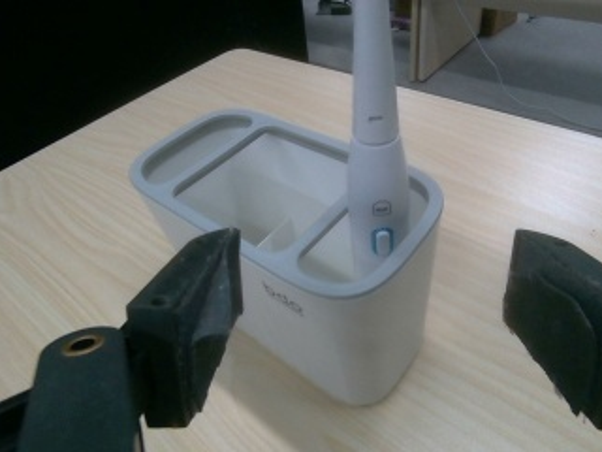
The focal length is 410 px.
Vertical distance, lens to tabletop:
23.2 cm
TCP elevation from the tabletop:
14.4 cm
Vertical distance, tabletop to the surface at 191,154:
10.3 cm
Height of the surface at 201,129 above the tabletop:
11.0 cm
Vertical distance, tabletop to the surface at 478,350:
0.0 cm
